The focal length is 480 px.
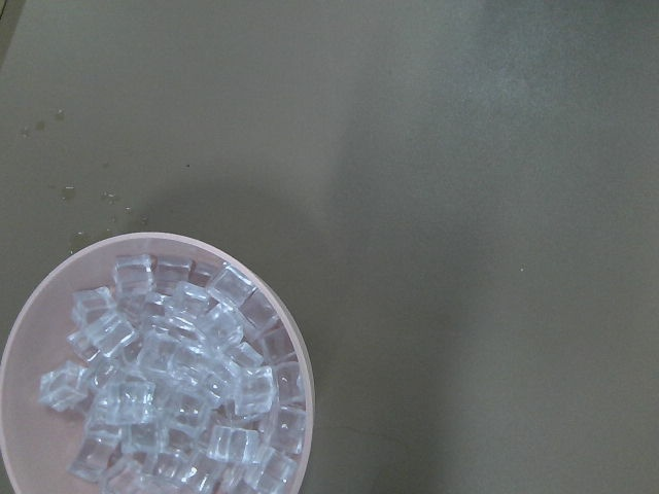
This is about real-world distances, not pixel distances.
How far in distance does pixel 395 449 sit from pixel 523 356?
109mm

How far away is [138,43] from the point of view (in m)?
0.402

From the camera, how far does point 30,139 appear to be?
41.8 cm

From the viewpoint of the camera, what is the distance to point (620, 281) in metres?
0.313

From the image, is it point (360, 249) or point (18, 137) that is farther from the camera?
point (18, 137)

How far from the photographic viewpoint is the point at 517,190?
13.02 inches

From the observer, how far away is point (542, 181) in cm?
32.8

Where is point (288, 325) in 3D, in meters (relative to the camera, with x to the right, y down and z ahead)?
(-0.023, 0.044, 0.259)

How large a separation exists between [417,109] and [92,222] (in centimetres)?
28.1

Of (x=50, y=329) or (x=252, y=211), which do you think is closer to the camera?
(x=50, y=329)

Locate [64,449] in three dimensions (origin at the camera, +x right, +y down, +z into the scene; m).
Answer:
(-0.179, 0.137, 0.319)

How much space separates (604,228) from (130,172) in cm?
36.1

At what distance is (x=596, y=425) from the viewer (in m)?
0.310

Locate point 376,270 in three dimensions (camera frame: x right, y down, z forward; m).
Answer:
(0.033, 0.018, 0.347)

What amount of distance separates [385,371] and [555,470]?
0.127m

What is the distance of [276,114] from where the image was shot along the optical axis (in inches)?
14.65

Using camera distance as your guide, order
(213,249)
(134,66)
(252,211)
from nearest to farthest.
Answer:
(213,249) < (252,211) < (134,66)

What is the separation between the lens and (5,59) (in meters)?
0.431

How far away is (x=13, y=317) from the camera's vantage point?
409mm

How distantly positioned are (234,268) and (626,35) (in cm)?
30.5

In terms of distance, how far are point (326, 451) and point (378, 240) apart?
15.8 centimetres

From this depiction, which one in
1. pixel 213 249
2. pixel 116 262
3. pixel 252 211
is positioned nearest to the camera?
pixel 213 249

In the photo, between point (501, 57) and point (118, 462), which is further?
point (501, 57)
